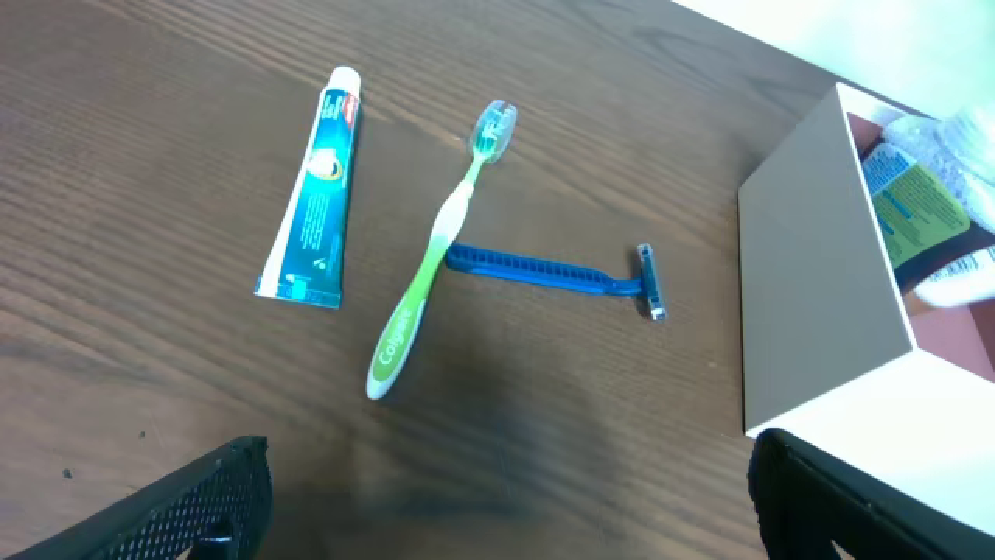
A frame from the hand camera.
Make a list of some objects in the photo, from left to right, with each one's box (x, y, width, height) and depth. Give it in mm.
- blue toothpaste tube: [255, 67, 106, 241], 215 mm
- green and white toothbrush: [367, 101, 149, 299], 285 mm
- blue disposable razor: [445, 243, 222, 77], 246 mm
- white box: [738, 84, 257, 451], 205 mm

